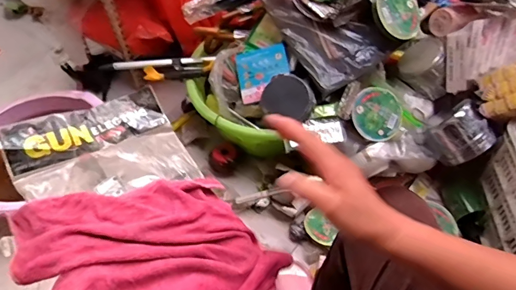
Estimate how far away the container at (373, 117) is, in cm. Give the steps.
Edges: (376, 87), (376, 141)
Real size ≈ 14.3 cm
Size in the image = 141 - 87 = 54 px
Focal length ≈ 410 px
Depth = focal length · real size / size in the image = 410 · 14.3 / 54 = 108.6 cm
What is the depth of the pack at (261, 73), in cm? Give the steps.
Edges: (237, 80), (290, 67)
Real size ≈ 14.4 cm
Size in the image = √((290 - 237)² + (80 - 67)²) = 55 px
Depth = focal length · real size / size in the image = 410 · 14.4 / 55 = 107.3 cm
